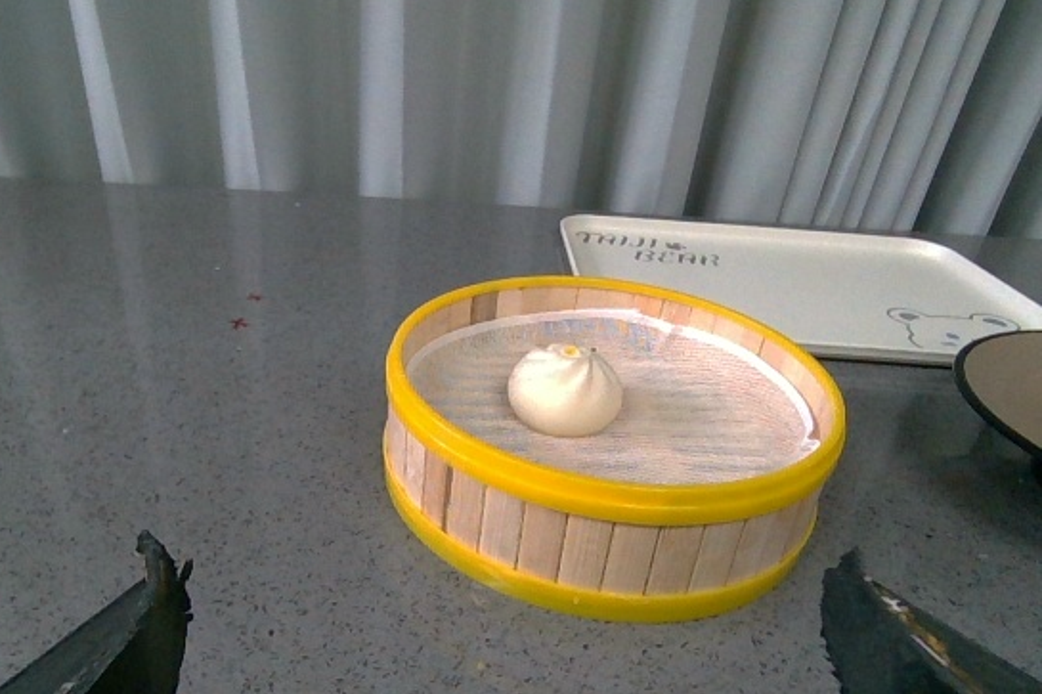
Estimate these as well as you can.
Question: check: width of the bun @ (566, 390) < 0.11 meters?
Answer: Yes

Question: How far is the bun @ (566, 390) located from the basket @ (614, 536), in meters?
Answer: Approximately 0.096 meters

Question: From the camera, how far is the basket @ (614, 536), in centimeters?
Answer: Approximately 29.4 centimeters

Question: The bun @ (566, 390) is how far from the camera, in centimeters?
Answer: Approximately 36.8 centimeters

